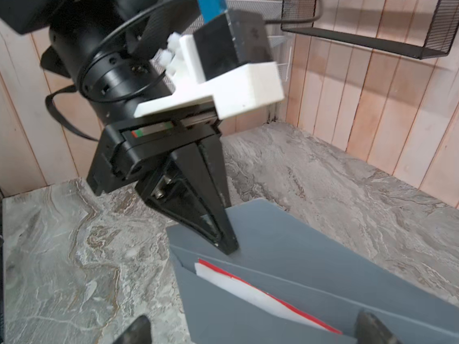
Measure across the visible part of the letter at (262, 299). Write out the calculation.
Actual size ≈ 9.9 cm
Edges: (195, 264), (318, 328)
Size in the image = √((318 − 195)² + (328 − 264)²) = 139 px
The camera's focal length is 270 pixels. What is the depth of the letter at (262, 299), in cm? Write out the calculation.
Depth = focal length × actual size / size in the image = 270 × 9.9 / 139 = 19.2 cm
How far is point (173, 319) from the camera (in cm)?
33.2
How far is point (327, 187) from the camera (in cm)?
58.8
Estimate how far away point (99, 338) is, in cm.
31.1
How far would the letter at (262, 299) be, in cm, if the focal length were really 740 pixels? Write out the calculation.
Depth = focal length × actual size / size in the image = 740 × 9.9 / 139 = 52.7 cm
